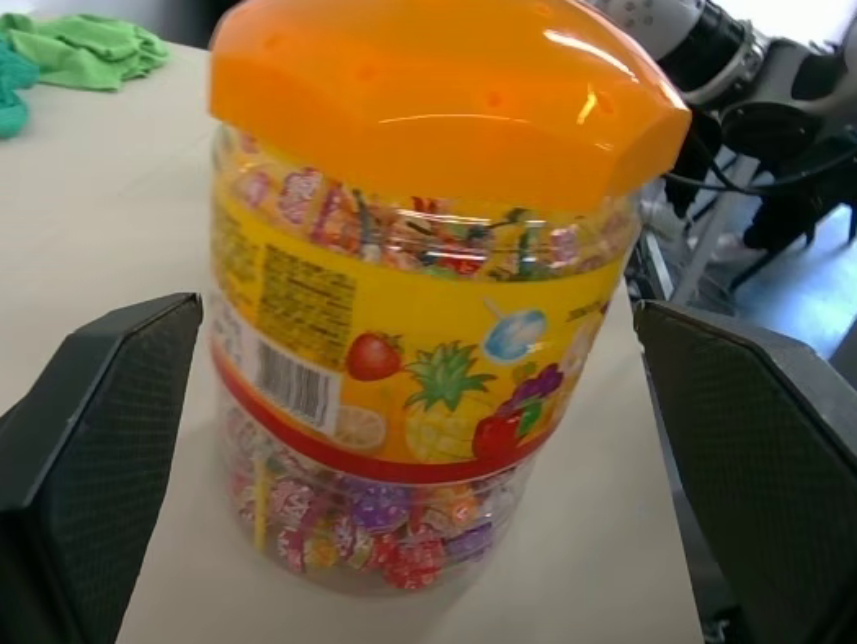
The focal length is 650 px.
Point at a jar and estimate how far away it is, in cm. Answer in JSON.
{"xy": [420, 306], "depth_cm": 15.9}
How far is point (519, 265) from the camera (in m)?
0.156
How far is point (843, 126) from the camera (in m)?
0.393
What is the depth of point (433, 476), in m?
0.191
